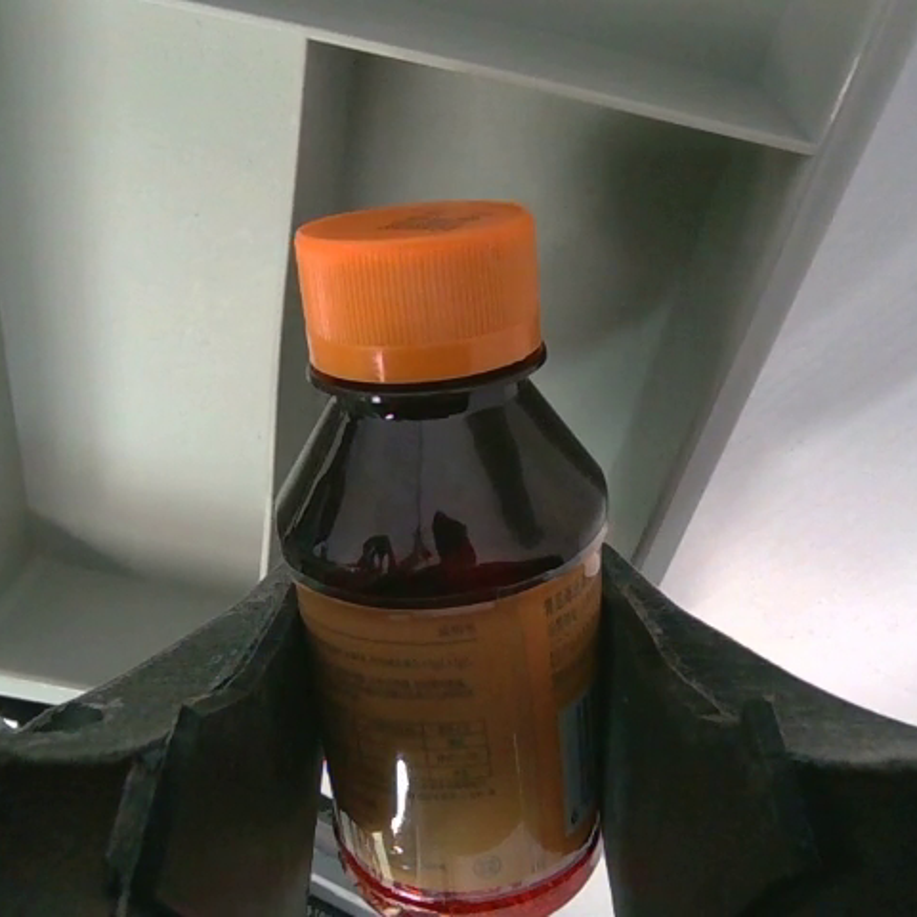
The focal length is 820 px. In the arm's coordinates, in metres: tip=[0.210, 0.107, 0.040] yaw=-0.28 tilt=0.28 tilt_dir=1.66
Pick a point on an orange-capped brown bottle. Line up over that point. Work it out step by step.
Orange-capped brown bottle: pixel (444, 488)
Where the gripper would land: (461, 553)
Offset right in the image ≈ 0.002 m
Offset up in the image ≈ 0.042 m
Image right, in the arm's axes = (cos(yaw), sin(yaw)) = (cos(-0.28), sin(-0.28)) = (0.961, -0.276)
Image up, in the arm's axes = (-sin(yaw), cos(yaw)) = (0.276, 0.961)
Move = offset right × image right + offset up × image up = 0.002 × (0.961, -0.276) + 0.042 × (0.276, 0.961) = (0.014, 0.040) m
Goal = tip + move = (0.210, 0.107) + (0.014, 0.040) = (0.224, 0.147) m
Distance to move = √(0.014² + 0.040²) = 0.042 m
Lined up to begin with (within 0.02 m)? 0.042 ≥ 0.02, so no
